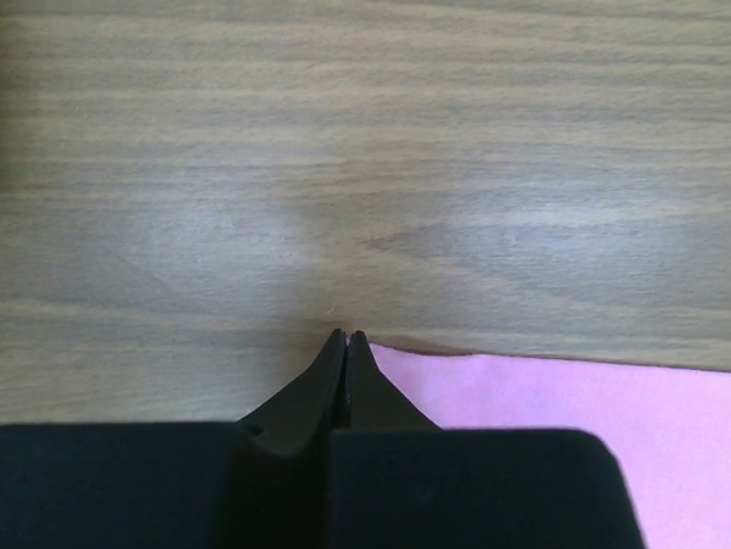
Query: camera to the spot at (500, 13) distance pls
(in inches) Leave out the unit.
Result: 6
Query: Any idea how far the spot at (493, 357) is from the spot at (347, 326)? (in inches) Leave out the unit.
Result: 2
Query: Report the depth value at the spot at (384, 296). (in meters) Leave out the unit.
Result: 0.16
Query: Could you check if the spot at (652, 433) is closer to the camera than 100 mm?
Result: no
